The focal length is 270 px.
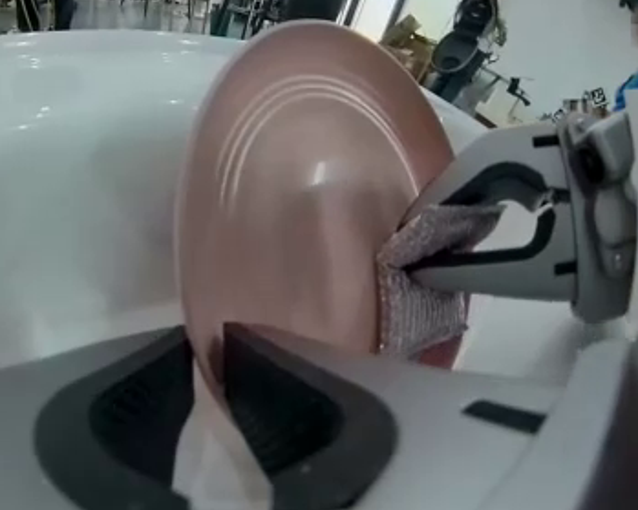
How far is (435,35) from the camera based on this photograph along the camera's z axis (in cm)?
303.0

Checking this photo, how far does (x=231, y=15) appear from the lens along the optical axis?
172.6 centimetres

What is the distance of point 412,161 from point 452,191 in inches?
2.62

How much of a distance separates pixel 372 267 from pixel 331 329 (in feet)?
0.148

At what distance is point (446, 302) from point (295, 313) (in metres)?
0.117

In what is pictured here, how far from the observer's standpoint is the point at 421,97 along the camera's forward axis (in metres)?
0.197

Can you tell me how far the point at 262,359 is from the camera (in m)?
0.088

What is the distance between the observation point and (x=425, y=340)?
0.658ft

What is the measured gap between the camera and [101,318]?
0.335 feet

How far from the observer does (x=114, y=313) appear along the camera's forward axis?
0.107 meters

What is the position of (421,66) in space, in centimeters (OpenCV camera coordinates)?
(127.0, -194.1, 272.7)

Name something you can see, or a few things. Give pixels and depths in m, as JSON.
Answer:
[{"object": "scrubber", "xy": [428, 295], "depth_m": 0.195}]

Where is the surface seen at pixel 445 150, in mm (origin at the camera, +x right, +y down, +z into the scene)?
(104, -76, 217)

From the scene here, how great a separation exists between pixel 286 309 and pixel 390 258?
71mm

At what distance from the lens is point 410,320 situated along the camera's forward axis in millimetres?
192
